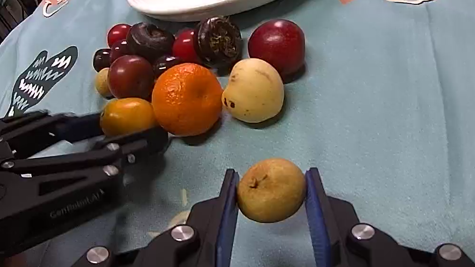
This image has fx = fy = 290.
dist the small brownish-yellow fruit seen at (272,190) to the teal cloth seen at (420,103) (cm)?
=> 11.7 cm.
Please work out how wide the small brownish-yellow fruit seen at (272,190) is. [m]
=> 0.026 m.
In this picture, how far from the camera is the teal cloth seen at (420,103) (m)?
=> 0.167 m.
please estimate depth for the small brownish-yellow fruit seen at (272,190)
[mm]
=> 104 mm.
